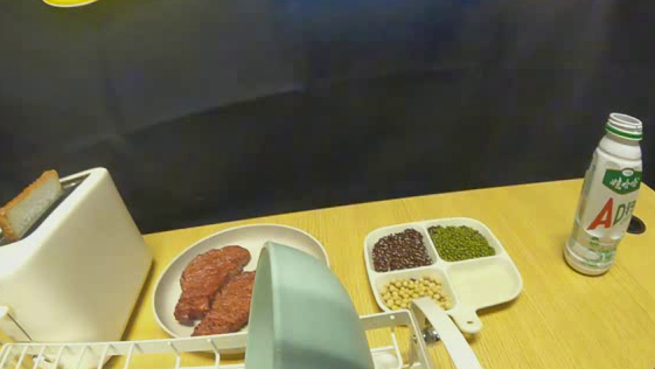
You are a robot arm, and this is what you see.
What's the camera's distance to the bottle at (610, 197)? 29.5cm
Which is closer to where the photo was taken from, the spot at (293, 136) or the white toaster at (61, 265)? the white toaster at (61, 265)
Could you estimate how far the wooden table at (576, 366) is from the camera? 24.0cm
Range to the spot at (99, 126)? 53.3cm
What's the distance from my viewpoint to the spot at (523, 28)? 57.6cm
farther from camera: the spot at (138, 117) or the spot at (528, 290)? the spot at (138, 117)
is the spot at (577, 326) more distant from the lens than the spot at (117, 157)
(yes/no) no
